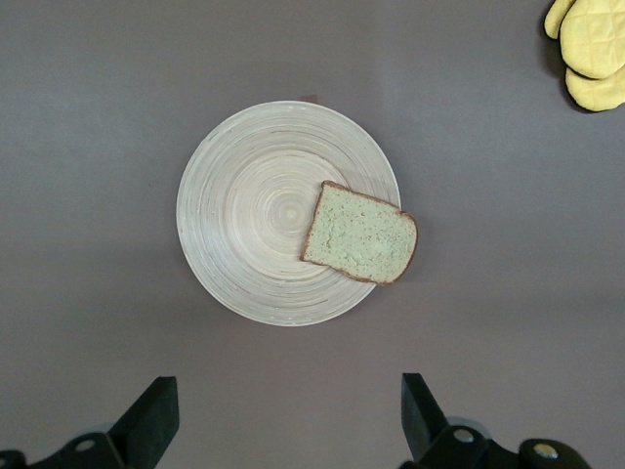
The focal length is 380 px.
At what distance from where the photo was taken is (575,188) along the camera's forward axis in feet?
1.742

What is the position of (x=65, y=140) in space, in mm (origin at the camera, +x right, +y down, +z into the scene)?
(-348, -137, 522)

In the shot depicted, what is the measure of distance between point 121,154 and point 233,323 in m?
0.290

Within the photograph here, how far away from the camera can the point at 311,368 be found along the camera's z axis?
57.9cm

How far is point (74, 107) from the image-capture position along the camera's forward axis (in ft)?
1.692

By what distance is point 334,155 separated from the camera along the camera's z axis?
1.679ft

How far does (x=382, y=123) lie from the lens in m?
0.524

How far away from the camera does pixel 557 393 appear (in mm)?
582

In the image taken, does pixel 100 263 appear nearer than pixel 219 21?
No

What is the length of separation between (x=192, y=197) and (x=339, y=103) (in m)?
0.238

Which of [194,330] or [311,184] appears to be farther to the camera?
[194,330]

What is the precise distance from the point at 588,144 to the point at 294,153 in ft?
1.343

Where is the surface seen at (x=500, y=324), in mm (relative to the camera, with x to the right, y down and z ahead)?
(278, 129, 565)

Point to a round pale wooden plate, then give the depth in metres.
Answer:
(254, 214), 0.537 metres

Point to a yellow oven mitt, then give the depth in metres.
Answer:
[590, 48], 0.471 metres

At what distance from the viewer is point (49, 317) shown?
0.562 m

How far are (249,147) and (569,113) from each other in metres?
0.443

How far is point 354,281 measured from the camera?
1.745 feet

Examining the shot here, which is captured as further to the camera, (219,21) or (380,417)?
(380,417)
